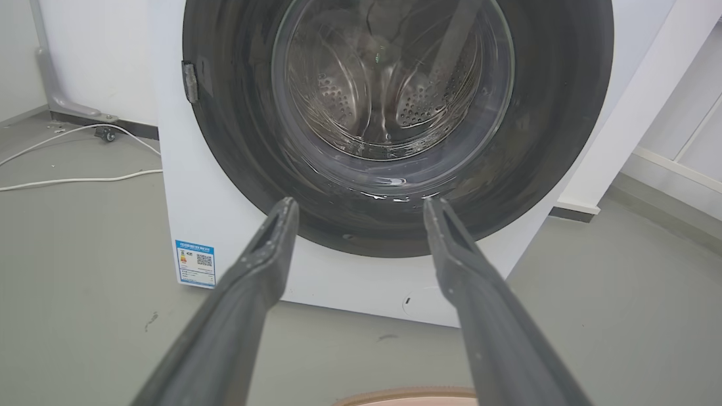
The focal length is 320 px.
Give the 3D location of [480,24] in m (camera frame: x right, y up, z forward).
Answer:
(0.144, 0.215, 0.371)

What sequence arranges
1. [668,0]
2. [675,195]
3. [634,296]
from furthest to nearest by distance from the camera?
[675,195], [634,296], [668,0]

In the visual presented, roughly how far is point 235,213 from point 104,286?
360 millimetres

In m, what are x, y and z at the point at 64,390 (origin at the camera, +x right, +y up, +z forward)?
(-0.458, -0.291, 0.494)

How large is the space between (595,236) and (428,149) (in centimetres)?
108.1

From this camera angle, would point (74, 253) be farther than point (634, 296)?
No

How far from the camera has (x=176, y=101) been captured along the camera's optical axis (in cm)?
44.0

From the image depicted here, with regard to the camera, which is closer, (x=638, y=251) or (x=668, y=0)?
(x=668, y=0)

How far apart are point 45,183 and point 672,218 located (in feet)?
7.585

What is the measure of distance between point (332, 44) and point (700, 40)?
1174mm

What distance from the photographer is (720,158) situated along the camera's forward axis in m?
1.297

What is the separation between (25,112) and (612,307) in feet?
6.082

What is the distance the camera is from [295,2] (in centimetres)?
36.9

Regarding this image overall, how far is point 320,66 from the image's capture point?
0.454 metres

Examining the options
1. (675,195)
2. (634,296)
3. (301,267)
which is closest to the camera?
(301,267)

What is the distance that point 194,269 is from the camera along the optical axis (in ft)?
2.081

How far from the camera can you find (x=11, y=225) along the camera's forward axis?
2.372 ft

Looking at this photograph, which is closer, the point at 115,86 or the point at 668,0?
the point at 668,0

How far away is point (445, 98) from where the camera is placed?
470mm

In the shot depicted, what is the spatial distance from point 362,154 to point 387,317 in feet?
1.241

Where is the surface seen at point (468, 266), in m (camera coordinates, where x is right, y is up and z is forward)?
(0.025, -0.015, 0.077)

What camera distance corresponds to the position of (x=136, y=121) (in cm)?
110.3

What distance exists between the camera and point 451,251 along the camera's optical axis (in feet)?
0.270
